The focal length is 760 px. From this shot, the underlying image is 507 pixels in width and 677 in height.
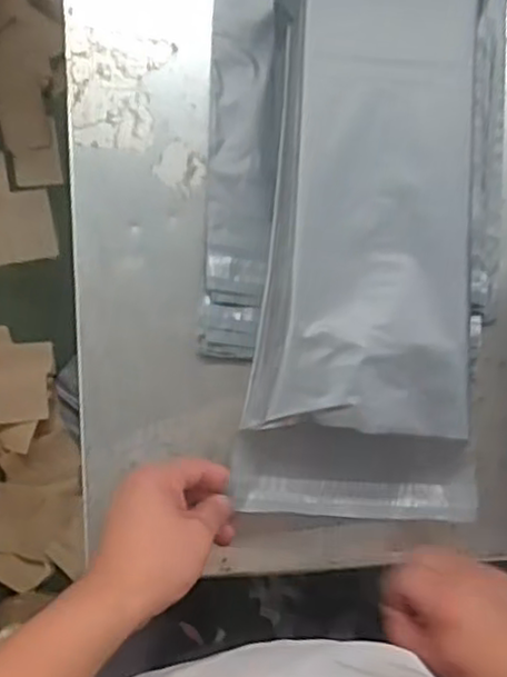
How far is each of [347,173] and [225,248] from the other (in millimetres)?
124

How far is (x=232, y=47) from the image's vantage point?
26.14 inches

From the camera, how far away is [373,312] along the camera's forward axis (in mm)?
542

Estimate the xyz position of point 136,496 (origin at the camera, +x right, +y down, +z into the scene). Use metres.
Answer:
(-0.076, 0.102, 0.487)

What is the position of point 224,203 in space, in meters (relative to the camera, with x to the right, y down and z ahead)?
(-0.024, -0.107, 0.641)

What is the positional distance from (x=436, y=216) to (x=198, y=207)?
0.195m

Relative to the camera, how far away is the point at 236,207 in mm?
639

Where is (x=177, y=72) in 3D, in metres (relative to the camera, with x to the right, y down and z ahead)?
(-0.062, -0.215, 0.661)

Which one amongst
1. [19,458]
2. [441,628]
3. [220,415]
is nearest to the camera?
[441,628]

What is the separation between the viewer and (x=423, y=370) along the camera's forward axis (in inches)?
21.31

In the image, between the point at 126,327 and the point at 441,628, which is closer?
the point at 441,628

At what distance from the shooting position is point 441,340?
0.546 meters

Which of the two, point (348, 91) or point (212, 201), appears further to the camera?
point (212, 201)

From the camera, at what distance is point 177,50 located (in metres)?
0.664

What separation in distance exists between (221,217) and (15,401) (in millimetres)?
865

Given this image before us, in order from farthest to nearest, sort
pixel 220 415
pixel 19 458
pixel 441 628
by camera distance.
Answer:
pixel 19 458, pixel 220 415, pixel 441 628

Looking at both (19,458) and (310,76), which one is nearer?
(310,76)

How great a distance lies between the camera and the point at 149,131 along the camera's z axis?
652mm

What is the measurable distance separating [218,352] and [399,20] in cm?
27.3

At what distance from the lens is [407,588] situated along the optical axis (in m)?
0.559

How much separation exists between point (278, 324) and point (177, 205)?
0.156 m

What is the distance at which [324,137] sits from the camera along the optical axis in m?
0.564

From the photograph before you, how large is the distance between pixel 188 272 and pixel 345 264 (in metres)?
0.145
